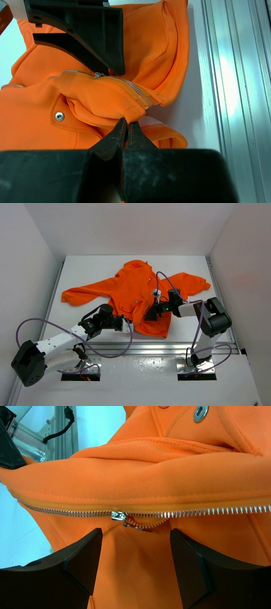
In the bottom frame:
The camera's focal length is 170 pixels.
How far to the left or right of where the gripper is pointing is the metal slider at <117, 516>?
left 0.013 meters

